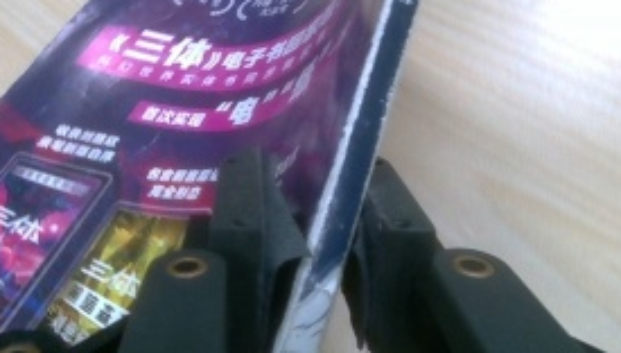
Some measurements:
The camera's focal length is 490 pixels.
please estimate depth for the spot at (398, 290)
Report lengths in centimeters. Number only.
7.8
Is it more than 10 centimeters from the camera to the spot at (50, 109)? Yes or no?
Yes
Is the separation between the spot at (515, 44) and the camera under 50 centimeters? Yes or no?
Yes
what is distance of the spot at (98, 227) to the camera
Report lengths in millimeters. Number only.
158
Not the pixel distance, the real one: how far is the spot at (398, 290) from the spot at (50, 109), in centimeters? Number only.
16.2
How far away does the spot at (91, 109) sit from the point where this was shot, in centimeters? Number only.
18.2
